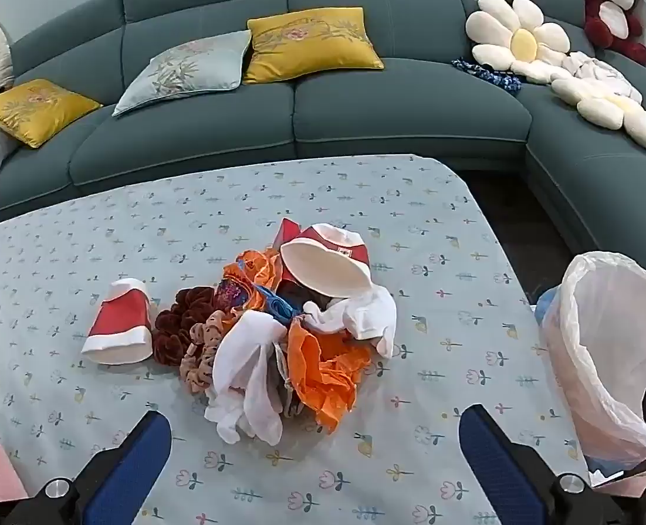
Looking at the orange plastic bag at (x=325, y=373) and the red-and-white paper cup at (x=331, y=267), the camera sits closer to the orange plastic bag.
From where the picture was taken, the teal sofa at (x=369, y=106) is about 89.5 centimeters away.
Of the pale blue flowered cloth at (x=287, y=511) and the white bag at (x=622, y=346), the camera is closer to the pale blue flowered cloth.
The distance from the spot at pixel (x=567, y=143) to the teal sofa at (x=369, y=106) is 54.0 centimeters.
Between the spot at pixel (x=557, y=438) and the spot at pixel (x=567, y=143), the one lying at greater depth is the spot at pixel (x=567, y=143).
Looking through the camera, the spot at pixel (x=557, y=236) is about 106.4 centimeters away.
